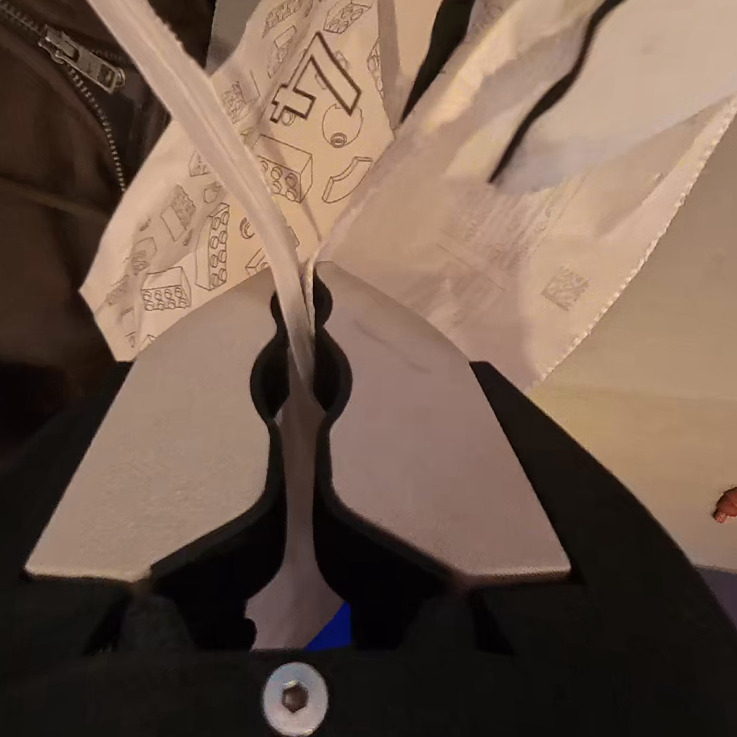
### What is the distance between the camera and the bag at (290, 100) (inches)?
Roughly 6.6 inches.

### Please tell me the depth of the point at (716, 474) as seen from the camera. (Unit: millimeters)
That's 227 millimeters.

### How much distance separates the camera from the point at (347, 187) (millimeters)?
Estimated at 157 millimeters.

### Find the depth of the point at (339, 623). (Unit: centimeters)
Looks like 22.5 centimeters.

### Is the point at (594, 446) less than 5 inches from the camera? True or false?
False

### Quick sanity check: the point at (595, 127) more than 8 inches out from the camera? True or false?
False

